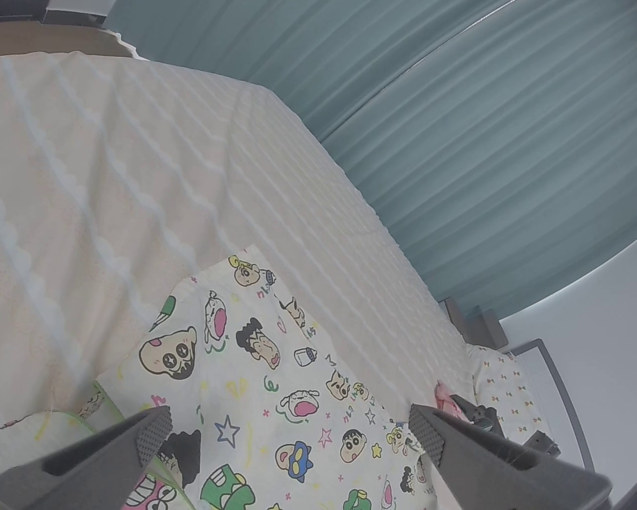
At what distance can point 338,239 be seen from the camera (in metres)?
0.641

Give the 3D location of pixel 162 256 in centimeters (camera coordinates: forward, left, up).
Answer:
(23.0, 15.5, 0.1)

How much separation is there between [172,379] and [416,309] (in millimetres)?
879

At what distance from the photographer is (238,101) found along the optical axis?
653mm

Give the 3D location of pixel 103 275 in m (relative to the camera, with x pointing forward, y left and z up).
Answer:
(0.171, 0.178, -0.013)

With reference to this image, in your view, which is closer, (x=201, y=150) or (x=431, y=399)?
(x=201, y=150)

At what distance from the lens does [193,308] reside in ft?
0.714

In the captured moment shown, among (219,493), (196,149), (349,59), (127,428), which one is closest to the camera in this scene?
(127,428)

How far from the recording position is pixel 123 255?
0.196 m

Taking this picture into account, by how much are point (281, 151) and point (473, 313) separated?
5.701 feet

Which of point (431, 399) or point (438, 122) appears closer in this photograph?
point (431, 399)

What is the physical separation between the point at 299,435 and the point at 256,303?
6.21 inches

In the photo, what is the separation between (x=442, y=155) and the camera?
1.234m

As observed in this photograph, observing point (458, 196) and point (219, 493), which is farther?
point (458, 196)

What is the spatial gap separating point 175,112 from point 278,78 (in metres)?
1.011

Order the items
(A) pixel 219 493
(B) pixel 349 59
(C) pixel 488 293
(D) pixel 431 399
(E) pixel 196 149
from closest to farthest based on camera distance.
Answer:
(A) pixel 219 493 → (E) pixel 196 149 → (D) pixel 431 399 → (B) pixel 349 59 → (C) pixel 488 293

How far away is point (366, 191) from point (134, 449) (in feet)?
4.706

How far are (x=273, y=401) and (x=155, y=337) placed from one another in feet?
0.450

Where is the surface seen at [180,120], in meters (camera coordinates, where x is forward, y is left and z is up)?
(0.390, 0.234, 0.243)

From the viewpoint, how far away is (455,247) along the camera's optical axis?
1.450 m

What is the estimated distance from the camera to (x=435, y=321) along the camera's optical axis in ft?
3.445

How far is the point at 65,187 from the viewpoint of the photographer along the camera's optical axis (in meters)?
0.174

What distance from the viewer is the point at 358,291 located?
0.564 m
